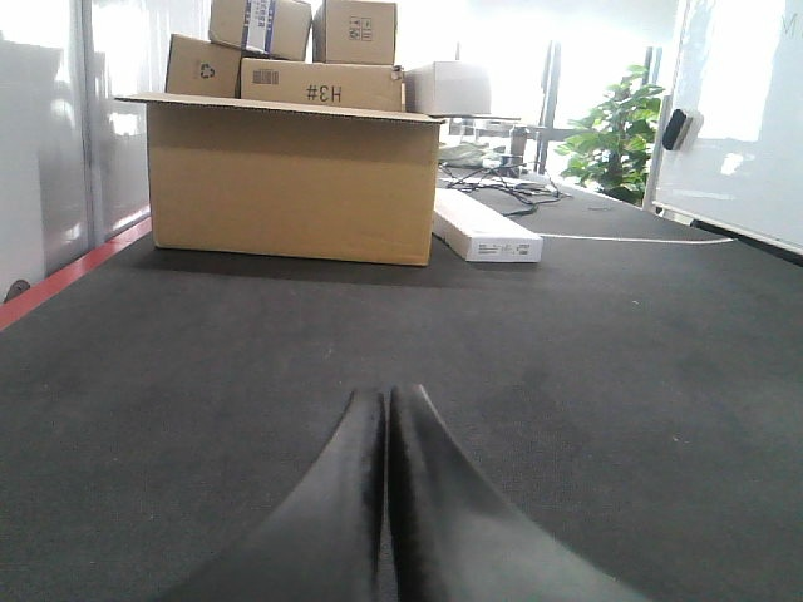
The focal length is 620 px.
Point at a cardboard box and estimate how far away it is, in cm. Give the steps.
Pixel: (255, 176)
Endpoints: (149, 169), (433, 190)
Size in pixels = √((433 - 149)² + (190 - 169)²) = 285 px
True size ≈ 43.4 cm
Distance from the camera = focal length × true size / size in pixels = 620 × 43.4 / 285 = 94.4 cm
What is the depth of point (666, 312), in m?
0.87
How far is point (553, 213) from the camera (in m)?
1.65
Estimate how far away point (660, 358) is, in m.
0.70
